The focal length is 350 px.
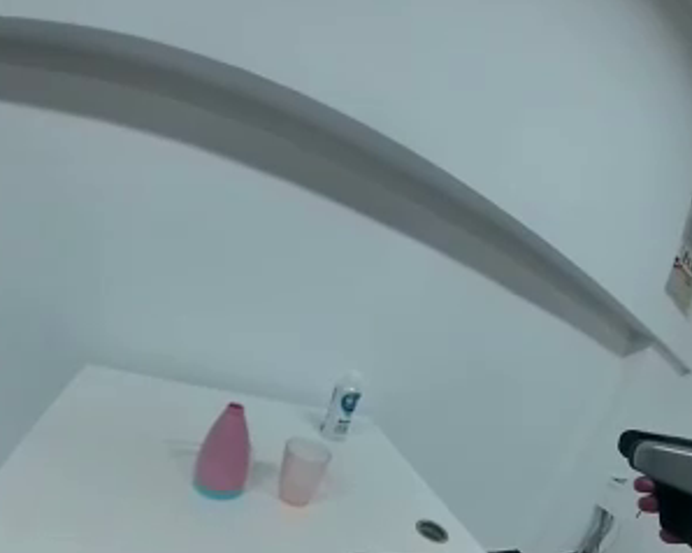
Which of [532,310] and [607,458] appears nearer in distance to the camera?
[532,310]

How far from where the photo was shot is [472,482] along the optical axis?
3.964 feet

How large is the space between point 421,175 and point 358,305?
0.400 m

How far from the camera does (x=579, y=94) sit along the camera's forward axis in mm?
1016

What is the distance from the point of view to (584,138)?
1.032 metres

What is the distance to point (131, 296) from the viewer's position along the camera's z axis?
0.821m

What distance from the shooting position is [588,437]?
4.701 feet

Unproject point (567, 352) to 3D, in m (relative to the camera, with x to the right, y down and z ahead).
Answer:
(0.940, 0.273, 1.300)

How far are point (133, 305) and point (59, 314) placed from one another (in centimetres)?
19.8

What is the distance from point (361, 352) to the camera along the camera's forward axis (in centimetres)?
101.4

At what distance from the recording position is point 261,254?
914 millimetres

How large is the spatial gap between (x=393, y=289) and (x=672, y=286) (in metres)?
1.423

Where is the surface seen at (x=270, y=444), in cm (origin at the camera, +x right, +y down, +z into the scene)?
(-16.5, 34.2, 66.4)

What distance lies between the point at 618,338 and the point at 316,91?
1651mm

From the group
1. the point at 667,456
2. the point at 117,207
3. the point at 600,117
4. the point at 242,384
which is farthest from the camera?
the point at 600,117

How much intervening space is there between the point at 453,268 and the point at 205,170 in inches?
29.39

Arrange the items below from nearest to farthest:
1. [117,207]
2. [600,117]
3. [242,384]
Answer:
[117,207]
[242,384]
[600,117]

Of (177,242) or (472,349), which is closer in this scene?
(177,242)

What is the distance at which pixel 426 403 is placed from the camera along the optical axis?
109.7 cm

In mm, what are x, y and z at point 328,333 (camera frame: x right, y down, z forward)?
(-50, 157, 980)

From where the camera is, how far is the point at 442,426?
112.9 centimetres

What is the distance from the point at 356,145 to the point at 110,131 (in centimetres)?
60.2

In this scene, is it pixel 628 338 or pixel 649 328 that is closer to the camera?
pixel 649 328
